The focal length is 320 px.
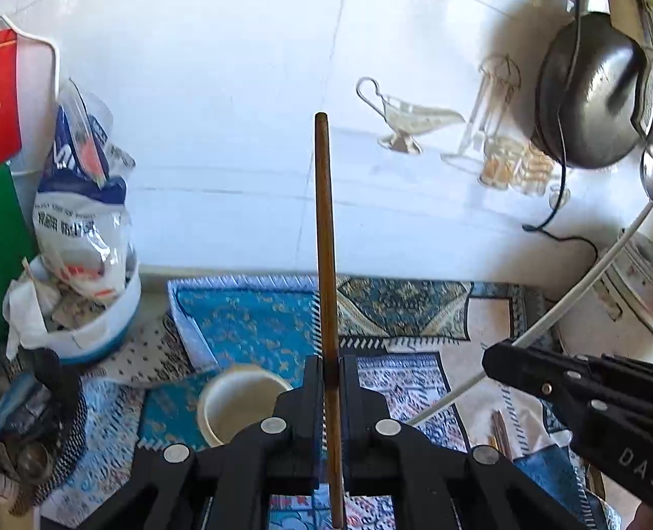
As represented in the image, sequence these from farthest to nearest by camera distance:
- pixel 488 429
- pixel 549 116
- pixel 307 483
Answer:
pixel 488 429 → pixel 549 116 → pixel 307 483

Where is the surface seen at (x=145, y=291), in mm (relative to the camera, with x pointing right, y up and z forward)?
(-278, -36, 423)

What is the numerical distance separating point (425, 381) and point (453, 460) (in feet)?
1.222

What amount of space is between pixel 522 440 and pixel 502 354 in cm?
35.5

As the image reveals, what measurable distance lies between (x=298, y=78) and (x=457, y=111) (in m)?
0.184

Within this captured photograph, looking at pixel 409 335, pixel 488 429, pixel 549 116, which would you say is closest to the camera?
pixel 549 116

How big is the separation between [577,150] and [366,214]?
0.298 m

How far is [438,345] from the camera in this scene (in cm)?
44.9

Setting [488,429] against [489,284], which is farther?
[489,284]

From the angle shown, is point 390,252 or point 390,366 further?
point 390,252

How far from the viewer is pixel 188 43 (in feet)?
0.806

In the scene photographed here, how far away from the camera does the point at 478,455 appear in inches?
2.36

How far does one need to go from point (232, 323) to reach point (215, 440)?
225 millimetres

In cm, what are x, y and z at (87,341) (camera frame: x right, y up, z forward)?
(-25.1, -7.4, 25.2)

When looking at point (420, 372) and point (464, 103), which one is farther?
point (420, 372)

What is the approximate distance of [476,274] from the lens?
483mm

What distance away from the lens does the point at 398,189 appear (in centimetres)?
38.2

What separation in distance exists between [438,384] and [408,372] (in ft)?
0.158

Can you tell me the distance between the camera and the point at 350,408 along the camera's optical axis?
0.276 ft

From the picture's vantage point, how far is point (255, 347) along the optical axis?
403 millimetres

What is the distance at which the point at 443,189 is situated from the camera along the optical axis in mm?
383

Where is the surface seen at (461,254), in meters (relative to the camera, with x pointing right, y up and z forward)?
(0.208, 0.019, 0.454)

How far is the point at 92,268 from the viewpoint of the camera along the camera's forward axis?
27.0 cm
